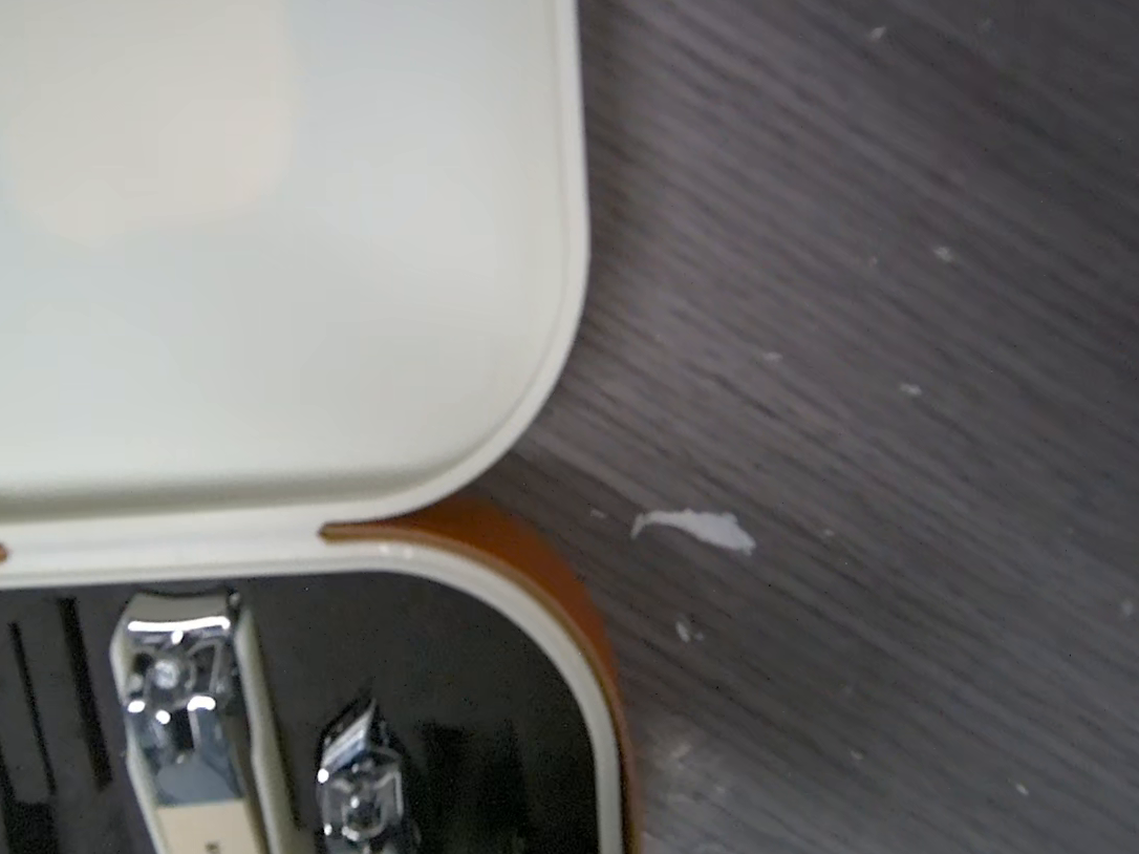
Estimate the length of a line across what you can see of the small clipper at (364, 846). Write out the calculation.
True size ≈ 1.2 cm
Endpoints: (327, 852), (414, 839)
Apparent size = √((414 - 327)² + (852 - 839)²) = 88 px
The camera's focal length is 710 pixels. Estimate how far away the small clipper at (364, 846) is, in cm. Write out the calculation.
Depth = focal length × true size / apparent size = 710 × 1.2 / 88 = 9.7 cm
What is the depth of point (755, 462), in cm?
9.1
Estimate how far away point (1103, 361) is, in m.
0.084
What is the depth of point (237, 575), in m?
0.091
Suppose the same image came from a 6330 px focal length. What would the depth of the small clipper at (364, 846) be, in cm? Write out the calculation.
Depth = focal length × true size / apparent size = 6330 × 1.2 / 88 = 86.3 cm
